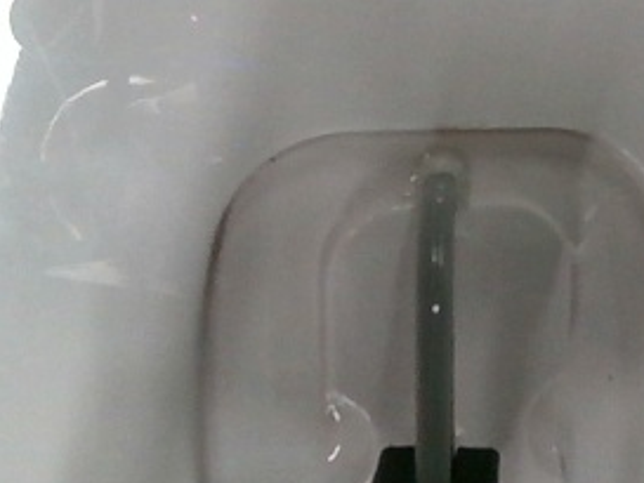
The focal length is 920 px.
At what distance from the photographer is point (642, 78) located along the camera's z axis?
0.591 feet

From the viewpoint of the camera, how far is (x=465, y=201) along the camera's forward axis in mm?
186

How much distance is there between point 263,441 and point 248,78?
0.07 metres

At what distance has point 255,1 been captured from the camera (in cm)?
18.0

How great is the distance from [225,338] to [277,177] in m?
0.03

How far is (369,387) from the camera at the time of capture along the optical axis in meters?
0.19

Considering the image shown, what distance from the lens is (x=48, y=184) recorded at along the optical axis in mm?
186

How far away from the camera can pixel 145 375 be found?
7.64 inches

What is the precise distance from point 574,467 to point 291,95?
0.10 m

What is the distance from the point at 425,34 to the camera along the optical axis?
18.2 cm

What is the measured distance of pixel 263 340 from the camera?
194 millimetres

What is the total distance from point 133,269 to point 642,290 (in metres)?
0.10

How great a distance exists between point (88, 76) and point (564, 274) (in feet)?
0.34

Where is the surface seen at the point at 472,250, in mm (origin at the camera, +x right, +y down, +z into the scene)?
(31, 2, 187)

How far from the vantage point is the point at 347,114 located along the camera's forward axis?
0.19 m

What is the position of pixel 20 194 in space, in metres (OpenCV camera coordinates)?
(-0.056, -0.009, 0.185)

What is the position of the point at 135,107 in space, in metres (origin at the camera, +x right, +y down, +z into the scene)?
(-0.035, -0.026, 0.185)

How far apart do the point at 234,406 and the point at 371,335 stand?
32mm
